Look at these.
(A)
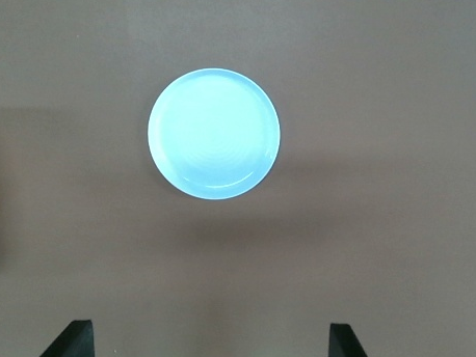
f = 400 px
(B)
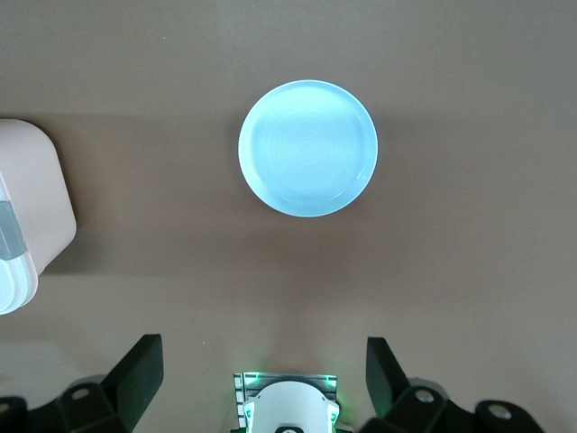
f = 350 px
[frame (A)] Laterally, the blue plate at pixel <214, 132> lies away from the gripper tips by 2.4 centimetres to the left.
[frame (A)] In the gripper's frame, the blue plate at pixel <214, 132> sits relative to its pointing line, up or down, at 8.9 centimetres up.
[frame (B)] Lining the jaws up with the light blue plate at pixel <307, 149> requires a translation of 3.7 centimetres to the right and 11.6 centimetres up.
